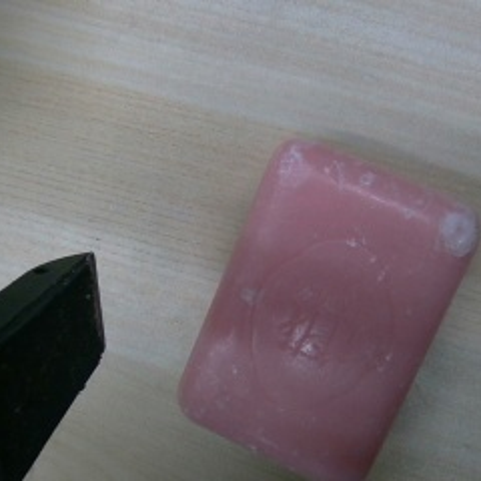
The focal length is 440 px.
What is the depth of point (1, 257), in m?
0.143
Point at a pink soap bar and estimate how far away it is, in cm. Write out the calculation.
Location: (353, 251)
Opposite edges: (259, 449), (387, 173)
Apparent span = √((387 − 259)² + (449 − 173)²) = 304 px
Real span ≈ 7.3 cm
Distance = focal length × real span / apparent span = 440 × 7.3 / 304 = 10.6 cm
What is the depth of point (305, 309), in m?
0.101
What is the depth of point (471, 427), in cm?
12.8
